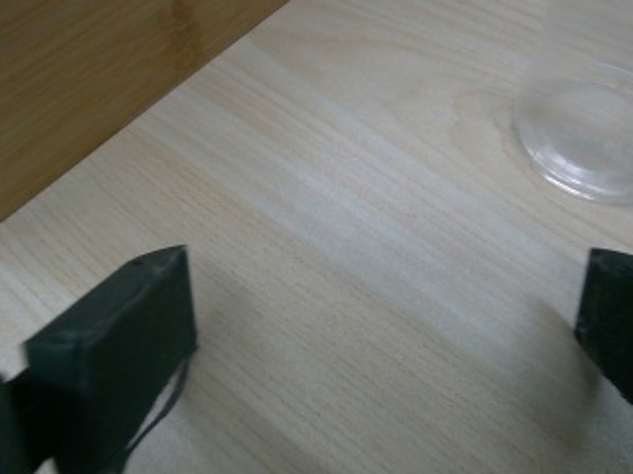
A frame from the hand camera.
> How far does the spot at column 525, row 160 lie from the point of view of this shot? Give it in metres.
~0.12 metres.
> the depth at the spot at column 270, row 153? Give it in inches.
~5 inches.
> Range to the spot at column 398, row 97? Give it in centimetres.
~13 centimetres.
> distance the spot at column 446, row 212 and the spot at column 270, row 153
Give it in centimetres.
~5 centimetres.
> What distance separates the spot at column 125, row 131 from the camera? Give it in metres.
~0.13 metres.
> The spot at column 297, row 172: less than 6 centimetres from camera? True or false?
False.
